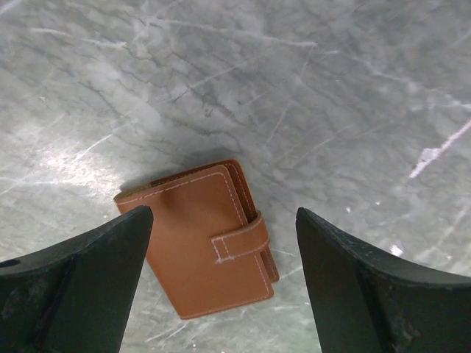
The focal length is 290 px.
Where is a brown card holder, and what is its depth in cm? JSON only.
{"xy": [190, 221], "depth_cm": 17.4}
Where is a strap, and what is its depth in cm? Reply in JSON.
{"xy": [239, 245], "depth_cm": 18.1}
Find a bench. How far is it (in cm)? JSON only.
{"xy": [294, 88], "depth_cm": 17.4}
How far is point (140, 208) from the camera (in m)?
0.135
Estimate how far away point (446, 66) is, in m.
0.180
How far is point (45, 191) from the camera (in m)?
0.177
